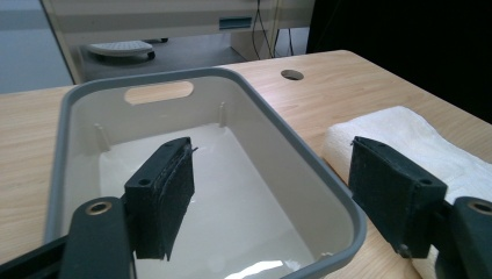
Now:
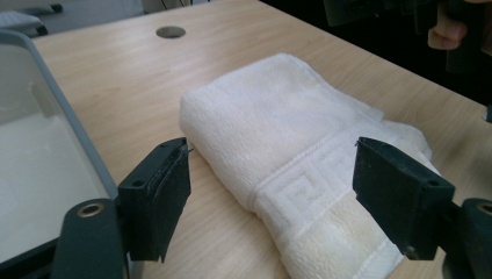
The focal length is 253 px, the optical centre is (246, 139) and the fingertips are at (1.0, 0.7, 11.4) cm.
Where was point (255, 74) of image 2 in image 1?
[383, 120]
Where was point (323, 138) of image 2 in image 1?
[447, 178]
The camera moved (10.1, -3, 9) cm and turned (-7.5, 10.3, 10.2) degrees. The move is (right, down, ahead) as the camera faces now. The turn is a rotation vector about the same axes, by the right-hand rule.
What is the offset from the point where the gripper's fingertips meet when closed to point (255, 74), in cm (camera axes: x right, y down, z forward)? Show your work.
In image 1: (383, 120)
Lens distortion: small
Corrected for the turn = (383, 120) rotated by (7.5, -10.3, -10.2) degrees = (324, 70)
Shift in x = 324 − 255 = 69 px
Pixels from centre = 324 − 246 = 78 px
Depth = (focal length × move right − pixels from centre × move ahead) / shift = (253 × 10.1 − 78 × 9) / 69 = (2555.3 − 702) / 69 = 1853.3 / 69 = 26.9 cm
Right of the camera = (x − centre x) × depth / focal length = (255 − 246) × 26.9 / 253 = 1.0 cm
Down from the camera = (y − centre y) × depth / focal length = (74 − 139) × 26.9 / 253 = -6.9 cm
From the fingertips = (right, down, depth) − fingertips = (1.0, -6.9, 26.9) − (1.0, 0.7, 11.4) = (0.0, -7.6, 15.5) cm
If I closed now, would that point be between the fingertips? no
